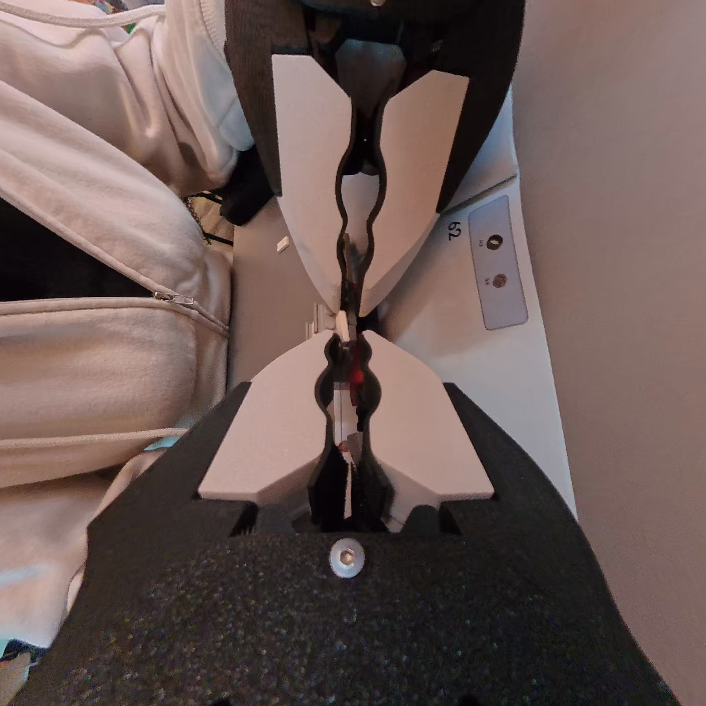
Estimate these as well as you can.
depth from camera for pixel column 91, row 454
21.6 cm.

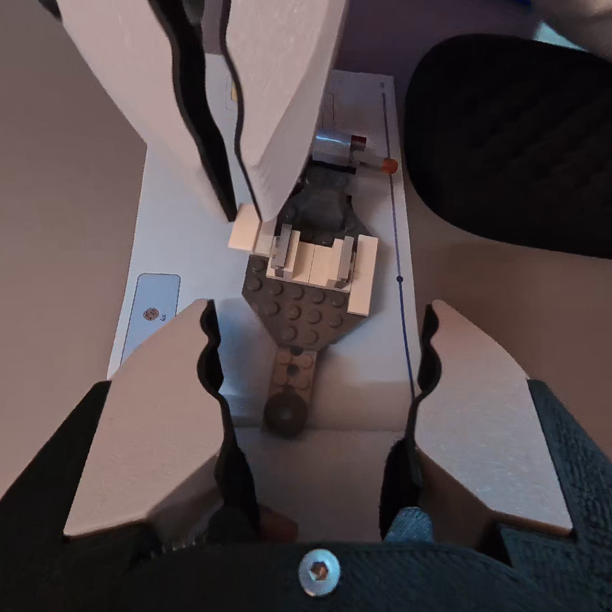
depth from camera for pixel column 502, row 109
18.5 cm.

